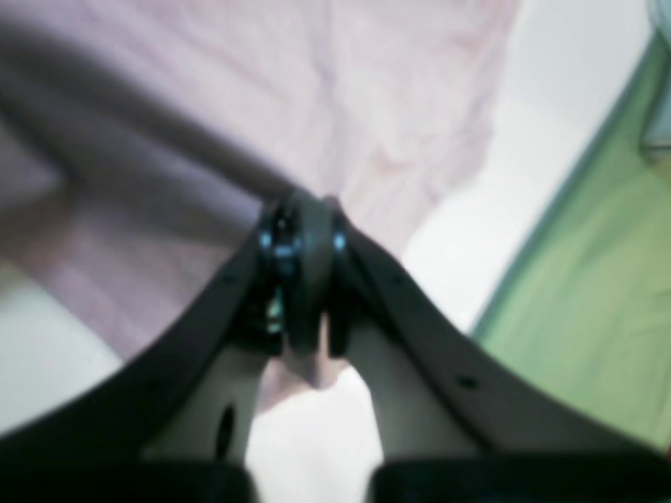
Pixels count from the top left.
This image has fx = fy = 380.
Depth estimate for point (87, 43), please. Give it in cm. Digits only. 14.5
Locate a green floor and estimate the distance from the camera (cm). (602, 279), 34.2 cm
How far is the t-shirt at (372, 91) from me, looking through this camera in cm? Digits only. 21.0
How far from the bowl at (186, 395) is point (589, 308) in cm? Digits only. Not in the image
